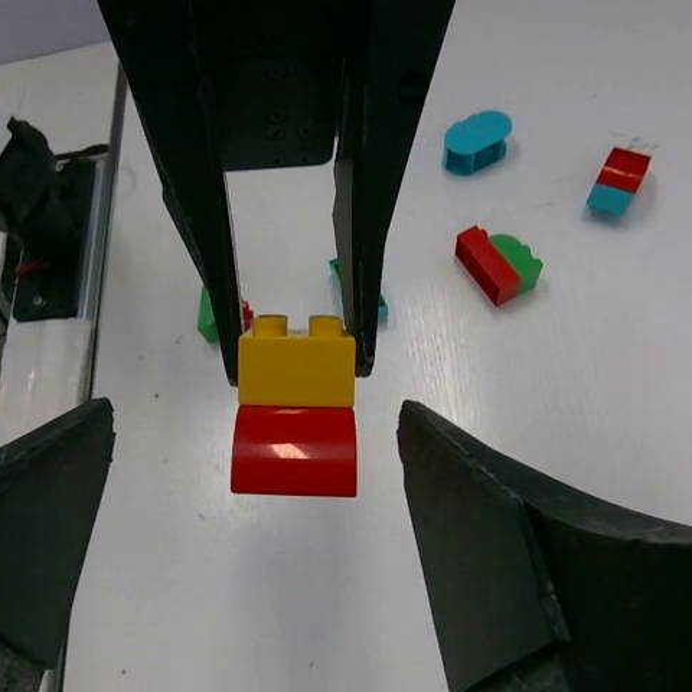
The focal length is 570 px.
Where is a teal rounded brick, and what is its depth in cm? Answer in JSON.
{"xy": [479, 140], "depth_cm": 51.4}
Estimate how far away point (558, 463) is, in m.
0.420
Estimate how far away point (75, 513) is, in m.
0.122
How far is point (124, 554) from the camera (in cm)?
46.2
